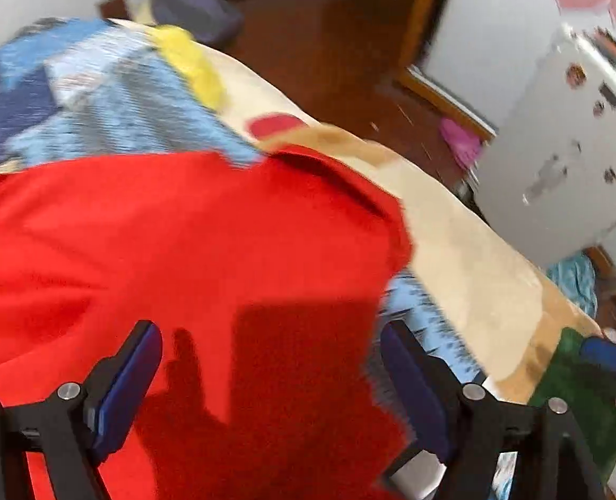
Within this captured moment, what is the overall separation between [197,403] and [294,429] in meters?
0.05

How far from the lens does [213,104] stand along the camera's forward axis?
299mm

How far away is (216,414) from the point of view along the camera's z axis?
136mm

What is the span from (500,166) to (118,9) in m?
1.01

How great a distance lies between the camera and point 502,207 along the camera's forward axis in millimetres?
765

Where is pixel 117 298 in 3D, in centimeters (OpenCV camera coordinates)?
(-10.6, 2.9, 15.9)

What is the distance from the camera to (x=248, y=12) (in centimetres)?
127.8

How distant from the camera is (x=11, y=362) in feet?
0.45

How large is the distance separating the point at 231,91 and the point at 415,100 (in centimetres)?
99.2

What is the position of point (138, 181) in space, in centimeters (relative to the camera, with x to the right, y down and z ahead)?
(-10.7, -4.3, 18.4)

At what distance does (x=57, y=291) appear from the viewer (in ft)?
0.51

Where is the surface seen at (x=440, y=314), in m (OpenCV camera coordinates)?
(0.079, 0.038, 0.181)

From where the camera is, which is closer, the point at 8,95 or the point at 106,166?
the point at 106,166

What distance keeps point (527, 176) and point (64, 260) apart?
2.851 feet

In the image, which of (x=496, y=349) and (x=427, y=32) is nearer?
(x=496, y=349)

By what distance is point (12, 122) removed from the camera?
225mm

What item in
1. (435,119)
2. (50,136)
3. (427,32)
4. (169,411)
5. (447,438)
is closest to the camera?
(447,438)

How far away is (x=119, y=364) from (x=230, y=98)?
321 millimetres

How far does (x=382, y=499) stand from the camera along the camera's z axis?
0.432ft

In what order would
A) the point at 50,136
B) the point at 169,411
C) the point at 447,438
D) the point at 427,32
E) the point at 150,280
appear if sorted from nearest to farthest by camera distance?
the point at 447,438 → the point at 169,411 → the point at 150,280 → the point at 50,136 → the point at 427,32

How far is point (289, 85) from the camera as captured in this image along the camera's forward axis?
106.5 cm

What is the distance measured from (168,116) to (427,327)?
260 millimetres
